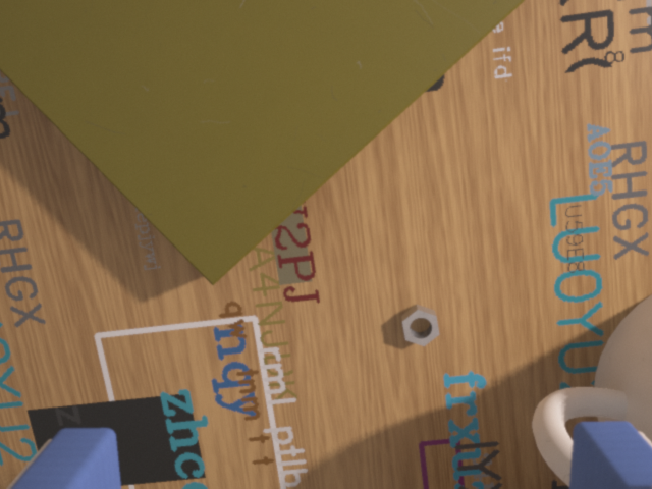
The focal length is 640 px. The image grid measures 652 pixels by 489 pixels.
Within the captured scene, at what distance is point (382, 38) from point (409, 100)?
2.1 centimetres

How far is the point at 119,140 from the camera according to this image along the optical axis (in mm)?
207

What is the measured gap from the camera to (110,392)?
0.845ft

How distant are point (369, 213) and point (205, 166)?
0.207 feet

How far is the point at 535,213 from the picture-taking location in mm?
231

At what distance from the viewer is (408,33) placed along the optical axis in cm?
19.5

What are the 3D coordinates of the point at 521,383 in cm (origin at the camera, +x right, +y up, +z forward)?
(7.6, -5.4, 24.7)

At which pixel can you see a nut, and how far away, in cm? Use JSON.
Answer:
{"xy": [423, 335], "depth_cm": 24.0}

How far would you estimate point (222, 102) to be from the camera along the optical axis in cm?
20.3

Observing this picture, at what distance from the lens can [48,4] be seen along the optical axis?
0.199 meters

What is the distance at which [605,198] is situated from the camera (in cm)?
22.8

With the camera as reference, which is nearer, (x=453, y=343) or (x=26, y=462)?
(x=453, y=343)

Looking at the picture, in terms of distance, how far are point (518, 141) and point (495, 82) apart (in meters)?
0.022

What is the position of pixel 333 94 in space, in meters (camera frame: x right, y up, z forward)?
(0.002, 0.047, 0.200)

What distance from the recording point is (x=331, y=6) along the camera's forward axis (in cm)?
19.4

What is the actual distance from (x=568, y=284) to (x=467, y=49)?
9.8 centimetres
